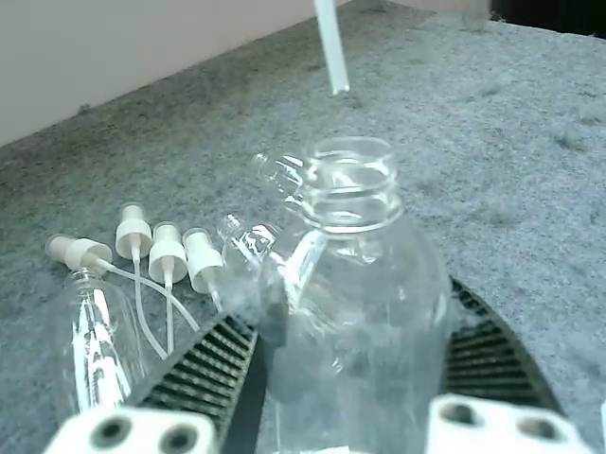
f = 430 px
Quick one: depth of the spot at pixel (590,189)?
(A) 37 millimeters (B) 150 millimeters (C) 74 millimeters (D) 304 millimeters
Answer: (D) 304 millimeters
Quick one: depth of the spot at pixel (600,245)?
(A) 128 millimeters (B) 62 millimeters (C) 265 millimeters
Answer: (C) 265 millimeters
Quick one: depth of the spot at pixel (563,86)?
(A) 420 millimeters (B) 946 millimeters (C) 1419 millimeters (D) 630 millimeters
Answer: (A) 420 millimeters
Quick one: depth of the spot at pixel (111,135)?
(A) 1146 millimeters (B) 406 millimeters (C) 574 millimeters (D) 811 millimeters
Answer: (B) 406 millimeters
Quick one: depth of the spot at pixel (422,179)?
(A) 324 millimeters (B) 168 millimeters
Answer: (A) 324 millimeters
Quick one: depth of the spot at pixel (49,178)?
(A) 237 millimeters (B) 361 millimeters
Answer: (B) 361 millimeters
